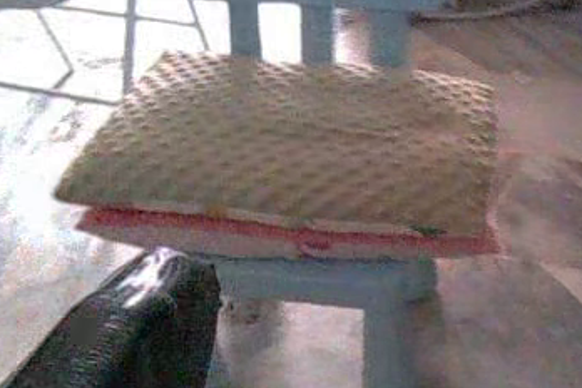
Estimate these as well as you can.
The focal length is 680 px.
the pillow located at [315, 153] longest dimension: 15.8 inches
